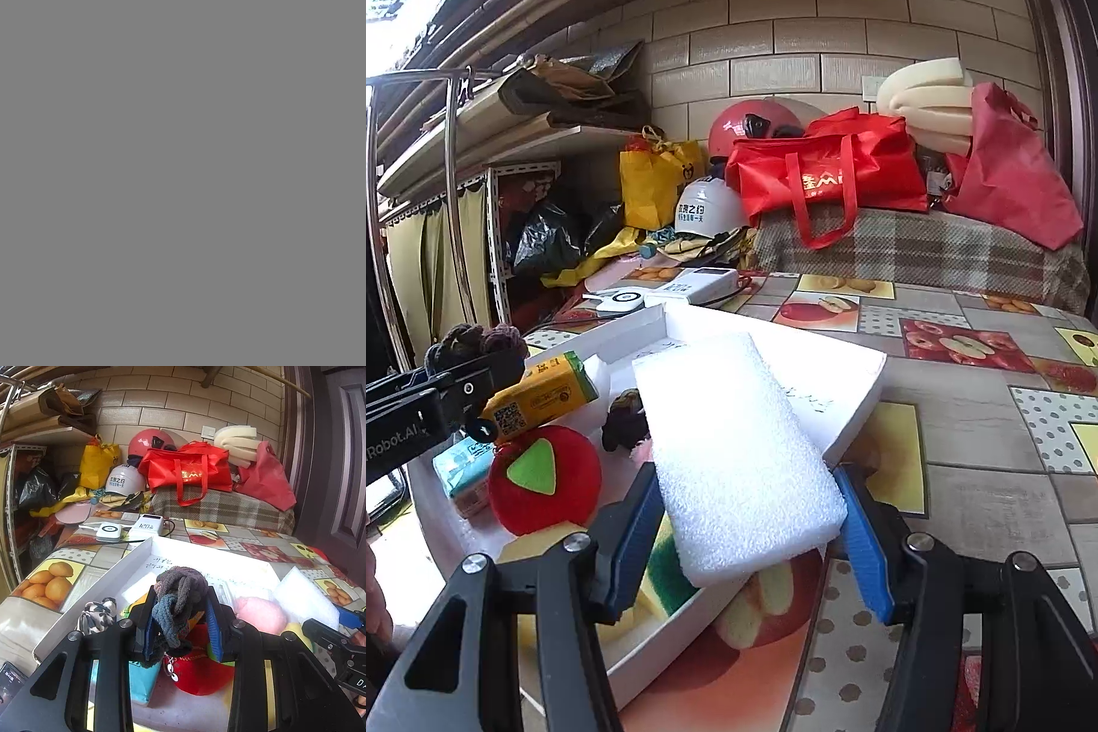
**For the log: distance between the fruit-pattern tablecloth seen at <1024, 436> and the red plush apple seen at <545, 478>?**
~32.3 cm

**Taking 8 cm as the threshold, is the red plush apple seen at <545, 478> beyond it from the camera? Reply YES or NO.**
YES

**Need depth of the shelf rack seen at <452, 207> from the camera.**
~63.7 cm

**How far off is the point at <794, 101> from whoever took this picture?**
~76.0 cm

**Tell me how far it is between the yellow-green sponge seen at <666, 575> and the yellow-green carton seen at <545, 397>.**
~12.3 cm

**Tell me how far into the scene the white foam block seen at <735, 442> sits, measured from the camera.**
~11.4 cm

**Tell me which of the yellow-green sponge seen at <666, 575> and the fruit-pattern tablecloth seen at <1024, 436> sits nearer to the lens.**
the yellow-green sponge

